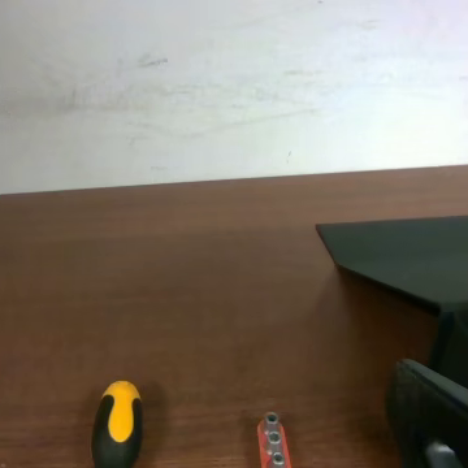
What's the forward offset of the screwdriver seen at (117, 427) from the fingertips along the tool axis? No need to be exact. Close to 10 centimetres.
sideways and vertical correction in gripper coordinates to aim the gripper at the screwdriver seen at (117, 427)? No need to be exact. Shift 4 centimetres left and 14 centimetres down.
